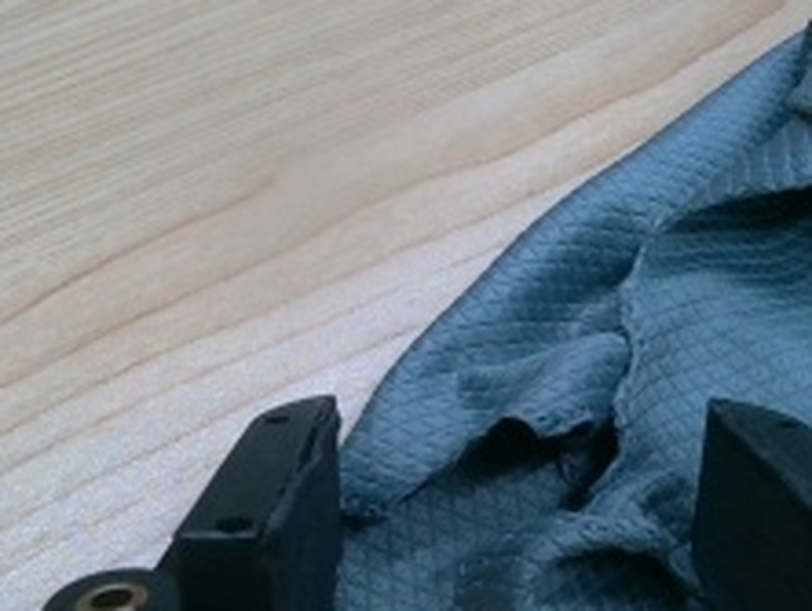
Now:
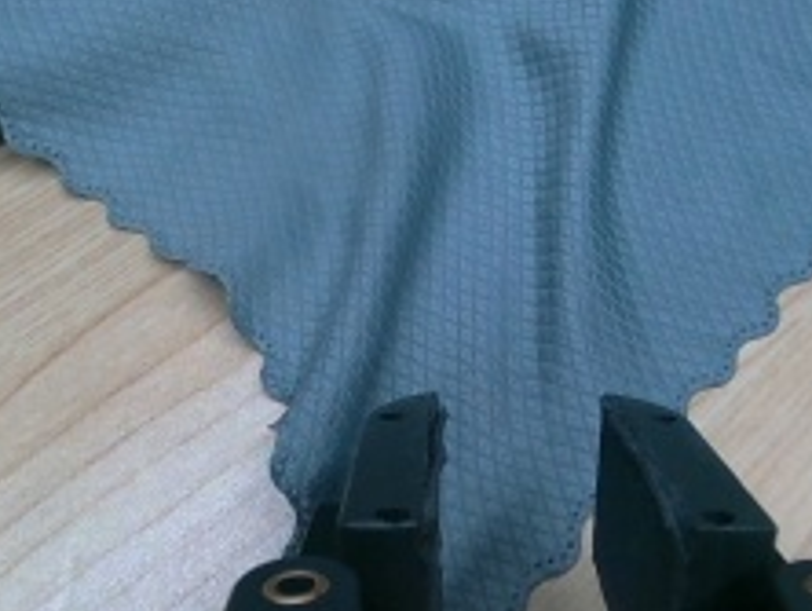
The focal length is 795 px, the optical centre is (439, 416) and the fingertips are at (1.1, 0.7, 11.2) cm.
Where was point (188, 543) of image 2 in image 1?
[187, 476]
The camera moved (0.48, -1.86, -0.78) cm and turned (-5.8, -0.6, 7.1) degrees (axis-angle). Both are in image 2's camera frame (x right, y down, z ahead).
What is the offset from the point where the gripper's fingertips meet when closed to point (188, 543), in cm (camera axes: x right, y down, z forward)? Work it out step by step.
Same point in image 1: (187, 476)
Lens distortion: small
Corrected for the turn = (187, 476) rotated by (5.8, 0.6, -7.1) degrees = (202, 425)
Disparity in y = 425 - 543 = -118 px
Pixels from centre = 425 - 416 = 9 px
Depth = (focal length * move down - pixels from centre * move ahead) / disparity = (795 * (-1.86) - 9 * (-0.78)) / (-118) = (-1478.7 - (-7.02)) / (-118) = -1471.68 / (-118) = 12.5 cm
Right of the camera = (x - centre x) * depth / focal length = (188 - 439) * 12.5 / 795 = -3.9 cm
Down from the camera = (y - centre y) * depth / focal length = (543 - 416) * 12.5 / 795 = 2.0 cm
Offset = (right, down, depth) - fingertips = (-3.9, 2.0, 12.5) - (1.1, 0.7, 11.2) = (-5.0, 1.3, 1.3) cm
Between the fingers? no
